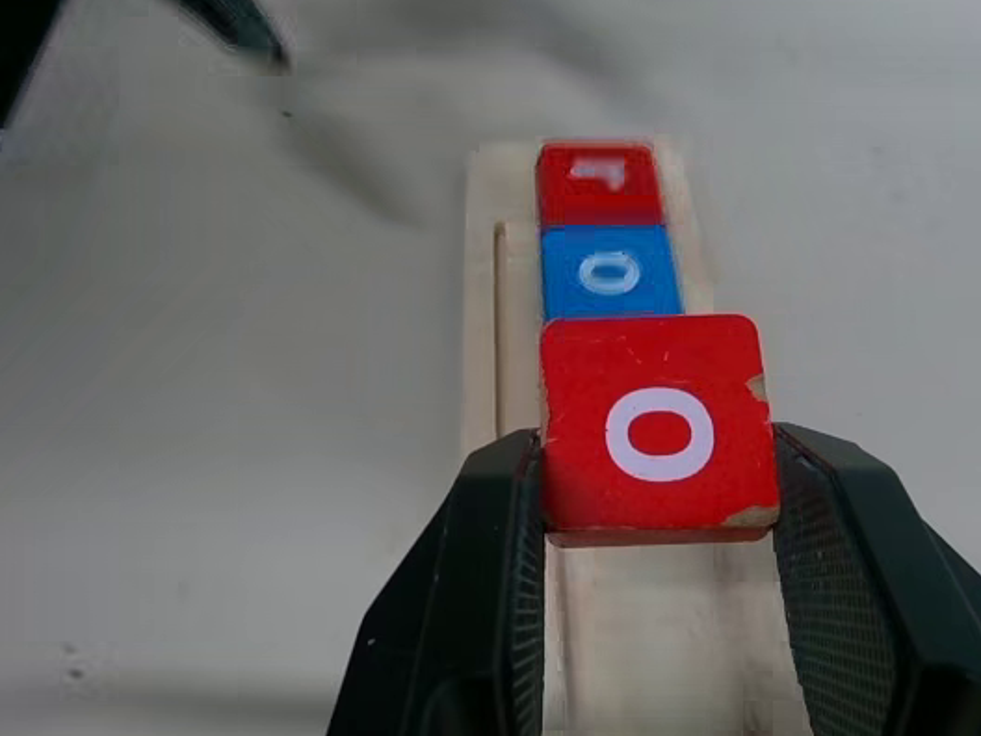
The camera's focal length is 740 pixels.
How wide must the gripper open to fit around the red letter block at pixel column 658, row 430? around 2.9 centimetres
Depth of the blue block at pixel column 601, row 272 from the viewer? around 17.4 centimetres
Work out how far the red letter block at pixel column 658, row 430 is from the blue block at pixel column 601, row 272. around 8.7 centimetres
